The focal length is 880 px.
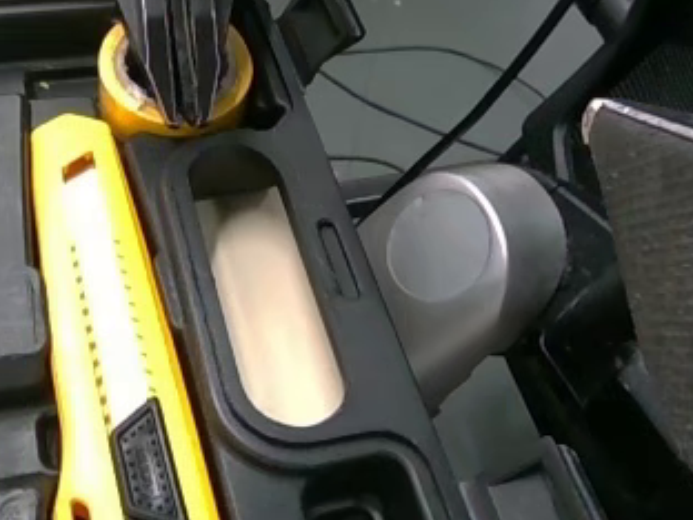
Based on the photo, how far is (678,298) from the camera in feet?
0.293

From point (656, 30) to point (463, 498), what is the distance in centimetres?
51.7

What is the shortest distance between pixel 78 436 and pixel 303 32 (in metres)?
0.147

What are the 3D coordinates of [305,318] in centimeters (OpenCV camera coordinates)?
(-1.1, 1.5, 22.6)

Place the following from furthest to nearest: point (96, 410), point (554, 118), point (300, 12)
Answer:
1. point (554, 118)
2. point (300, 12)
3. point (96, 410)

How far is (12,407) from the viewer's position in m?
0.202

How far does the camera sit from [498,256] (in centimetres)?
41.8

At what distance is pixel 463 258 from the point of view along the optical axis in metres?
0.432

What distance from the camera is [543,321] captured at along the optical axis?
42.0 centimetres

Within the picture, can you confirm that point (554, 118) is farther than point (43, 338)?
Yes

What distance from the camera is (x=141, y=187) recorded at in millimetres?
233

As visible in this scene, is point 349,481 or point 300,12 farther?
point 300,12

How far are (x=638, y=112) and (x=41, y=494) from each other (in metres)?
0.149

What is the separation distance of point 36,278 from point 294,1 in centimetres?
12.3

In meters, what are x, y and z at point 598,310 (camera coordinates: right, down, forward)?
(0.104, 0.020, 0.383)

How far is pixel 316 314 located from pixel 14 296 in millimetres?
75

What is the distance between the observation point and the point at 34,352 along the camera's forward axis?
197mm

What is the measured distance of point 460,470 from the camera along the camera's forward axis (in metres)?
0.212

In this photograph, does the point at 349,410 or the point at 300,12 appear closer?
the point at 349,410

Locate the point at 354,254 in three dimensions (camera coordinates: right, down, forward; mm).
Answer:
(2, -2, 231)

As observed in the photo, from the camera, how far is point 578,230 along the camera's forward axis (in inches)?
17.22

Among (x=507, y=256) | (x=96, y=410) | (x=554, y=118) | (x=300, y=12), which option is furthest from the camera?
(x=554, y=118)

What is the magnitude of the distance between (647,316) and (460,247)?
0.338 meters
